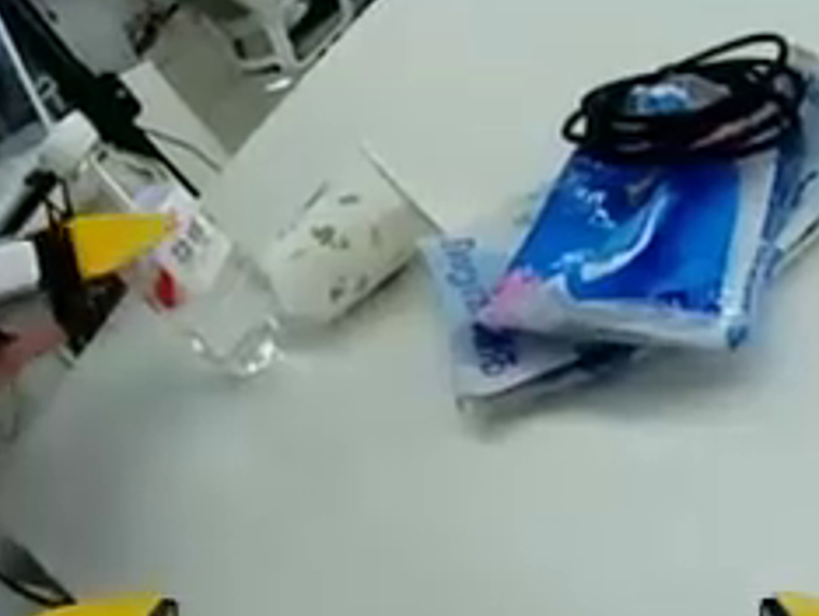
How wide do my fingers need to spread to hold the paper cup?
5.3 centimeters
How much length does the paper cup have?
8.6 centimeters
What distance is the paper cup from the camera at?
36.2 centimeters
